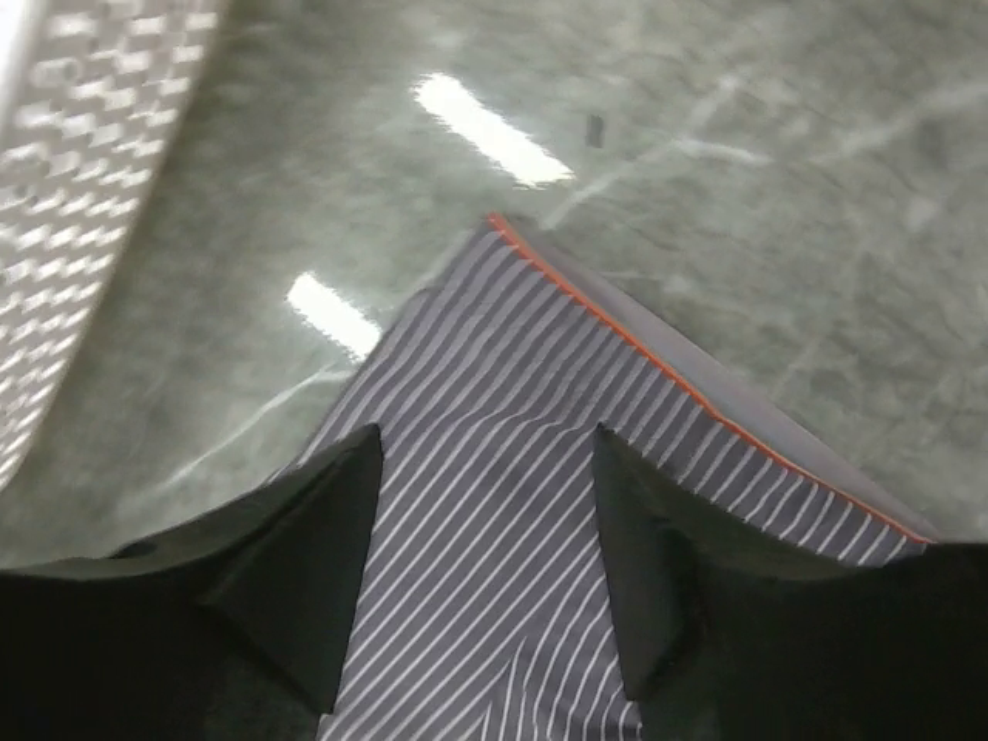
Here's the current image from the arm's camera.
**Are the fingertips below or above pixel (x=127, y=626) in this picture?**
above

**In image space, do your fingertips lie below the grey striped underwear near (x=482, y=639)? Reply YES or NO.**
NO

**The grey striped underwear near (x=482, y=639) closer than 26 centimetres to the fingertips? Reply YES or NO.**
YES

